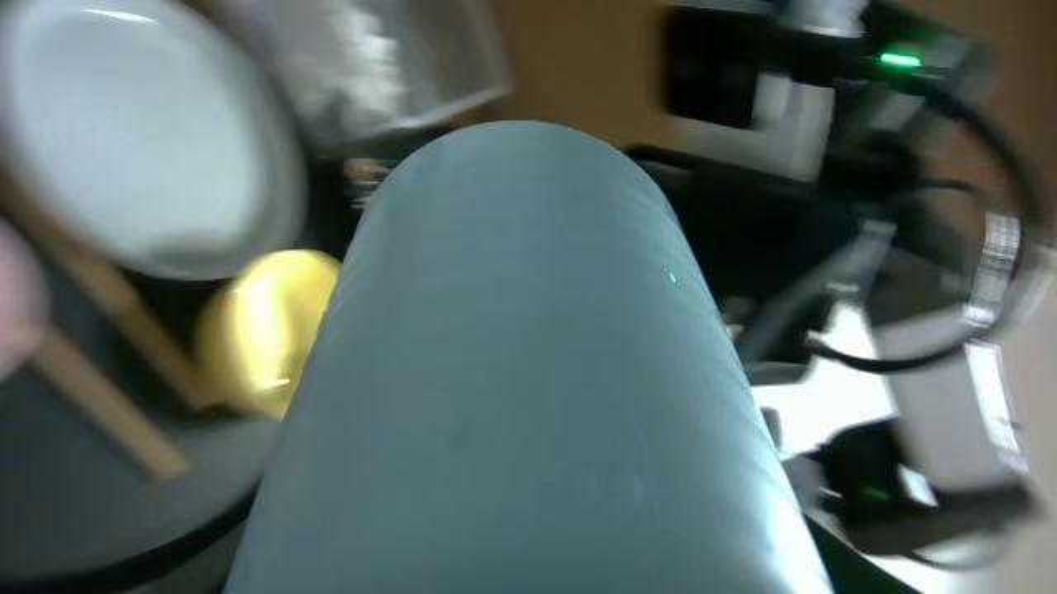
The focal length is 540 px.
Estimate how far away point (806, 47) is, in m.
0.171
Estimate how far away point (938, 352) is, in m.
0.298
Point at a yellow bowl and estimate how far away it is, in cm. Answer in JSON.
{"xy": [261, 315], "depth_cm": 37.4}
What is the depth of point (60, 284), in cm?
27.6
